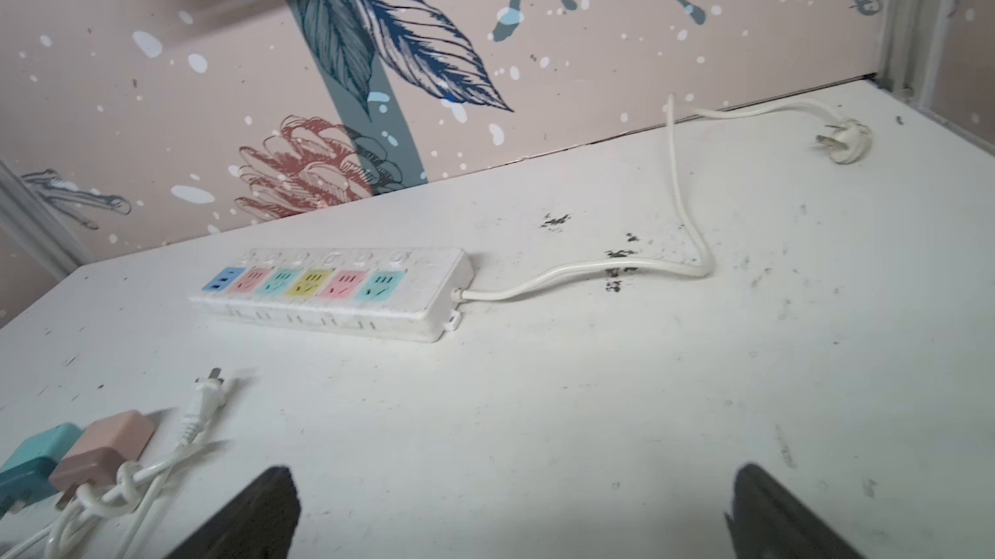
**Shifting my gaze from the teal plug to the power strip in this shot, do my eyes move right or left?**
Right

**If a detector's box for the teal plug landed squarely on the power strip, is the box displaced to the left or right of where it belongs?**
Right

